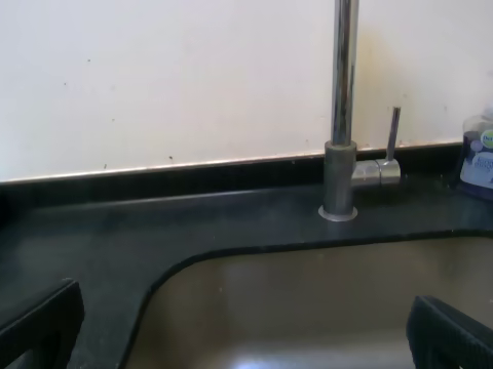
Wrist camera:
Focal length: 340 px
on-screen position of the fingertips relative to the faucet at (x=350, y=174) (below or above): below
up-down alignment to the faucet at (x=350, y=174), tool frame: down by 0.10m
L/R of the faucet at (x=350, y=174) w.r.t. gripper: right
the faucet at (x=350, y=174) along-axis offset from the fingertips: 0.29m
